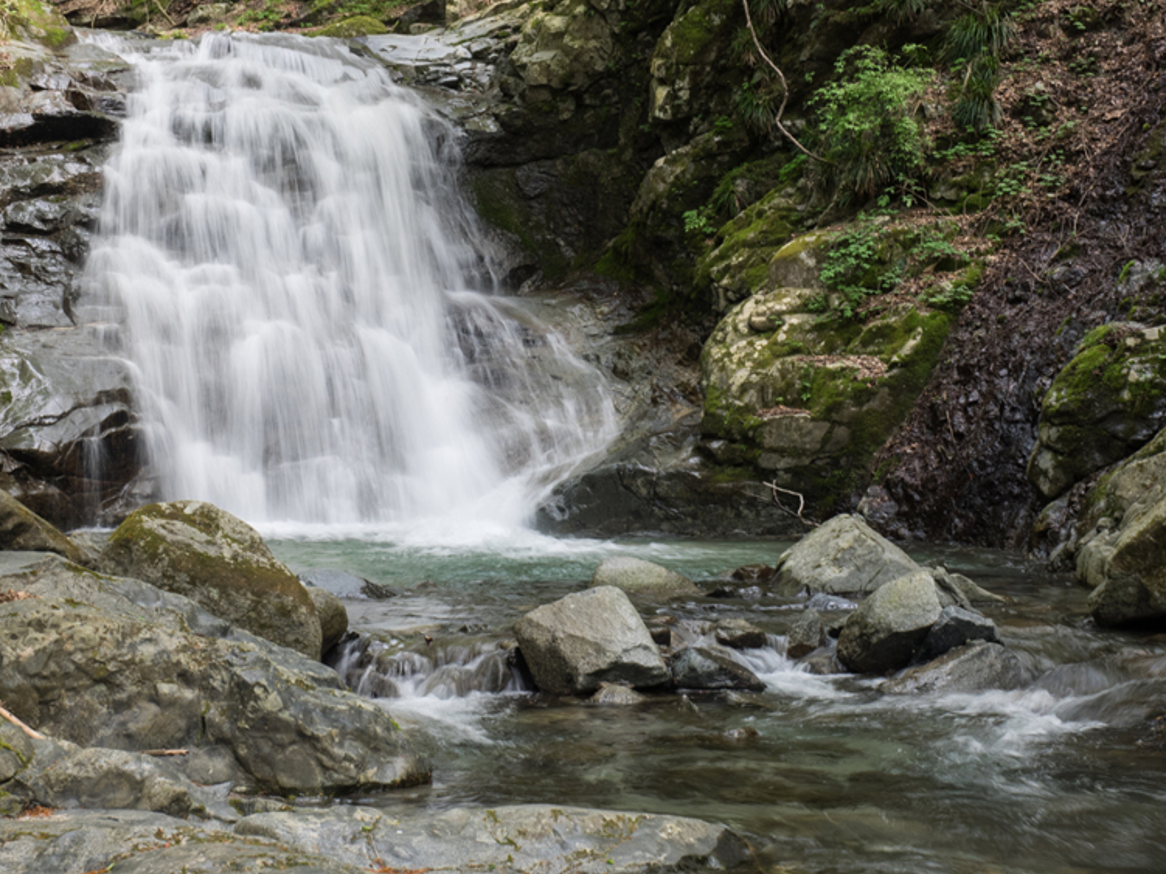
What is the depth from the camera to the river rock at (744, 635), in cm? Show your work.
Edges: (714, 634), (766, 634)
Real size parallel to the image plane ~ 34.9 cm
Size in pixels = 766 - 714 = 52 px
Focal length ~ 990 px
Distance = focal length * real size / size in pixels = 990 * 34.9 / 52 = 664.4 cm
